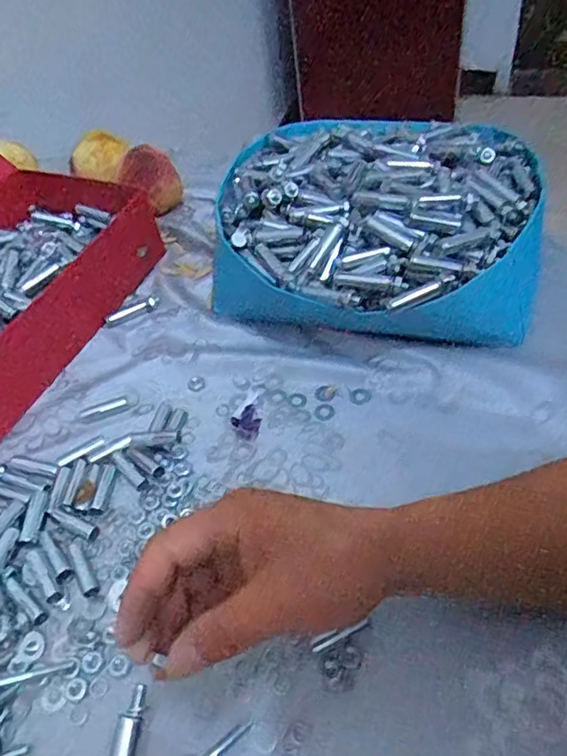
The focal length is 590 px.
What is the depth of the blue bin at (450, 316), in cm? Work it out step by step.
Endpoints: (215, 209), (542, 244)
Physical size ≈ 29.7 cm
Size in the image = √((542 − 215)² + (244 − 209)²) = 329 px
Depth = focal length × physical size ÷ size in the image = 590 × 29.7 ÷ 329 = 53.3 cm
